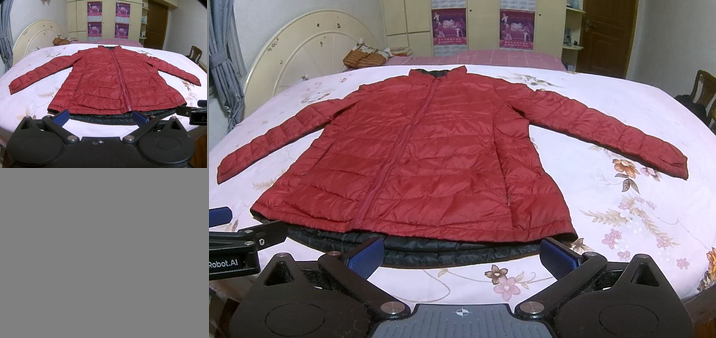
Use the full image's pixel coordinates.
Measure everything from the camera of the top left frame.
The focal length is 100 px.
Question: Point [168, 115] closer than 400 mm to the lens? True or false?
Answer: true

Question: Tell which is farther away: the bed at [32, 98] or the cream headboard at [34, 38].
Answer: the cream headboard

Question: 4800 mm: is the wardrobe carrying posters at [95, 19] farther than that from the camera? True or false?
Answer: false

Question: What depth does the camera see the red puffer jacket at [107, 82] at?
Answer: around 353 mm

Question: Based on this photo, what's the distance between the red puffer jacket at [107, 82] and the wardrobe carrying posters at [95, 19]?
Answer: around 2360 mm

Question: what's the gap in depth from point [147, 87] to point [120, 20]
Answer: around 1654 mm

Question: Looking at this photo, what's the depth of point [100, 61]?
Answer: around 500 mm

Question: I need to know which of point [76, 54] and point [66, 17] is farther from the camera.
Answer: point [66, 17]

